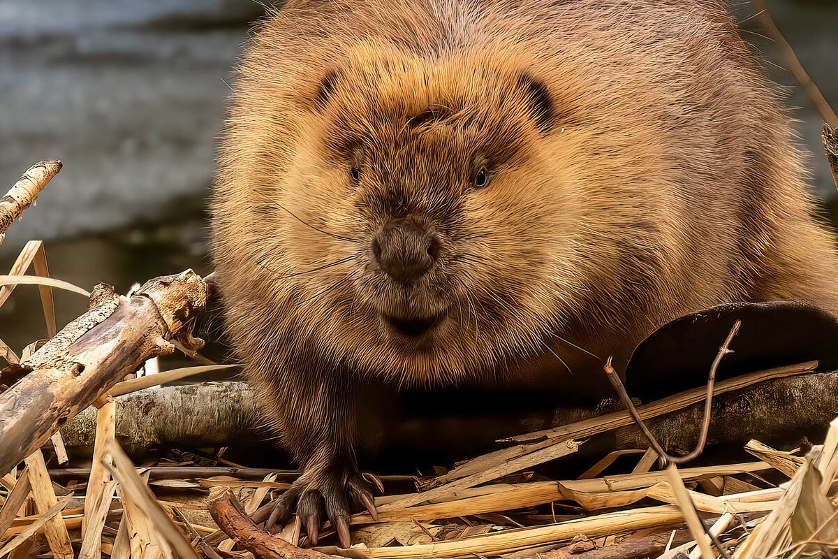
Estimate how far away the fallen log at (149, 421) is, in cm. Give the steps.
Edge pixels: (61, 429), (259, 411)
Physical span: about 10.2 cm
Span in the image = sqrt((259 - 61)^2 + (429 - 411)^2) = 199 px
Focal length: about 6350 px
Depth = focal length * physical span / span in the image = 6350 * 10.2 / 199 = 325.5 cm
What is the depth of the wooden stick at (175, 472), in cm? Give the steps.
Edge pixels: (50, 472), (299, 474)
Physical span: about 12.4 cm
Span in the image = sqrt((299 - 50)^2 + (474 - 472)^2) = 249 px
Depth = focal length * physical span / span in the image = 6350 * 12.4 / 249 = 316.2 cm
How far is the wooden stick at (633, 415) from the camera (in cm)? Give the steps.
Edge pixels: (429, 488), (816, 361)
Physical span: about 19.8 cm
Span in the image = sqrt((816 - 429)^2 + (488 - 361)^2) = 407 px
Depth = focal length * physical span / span in the image = 6350 * 19.8 / 407 = 308.9 cm
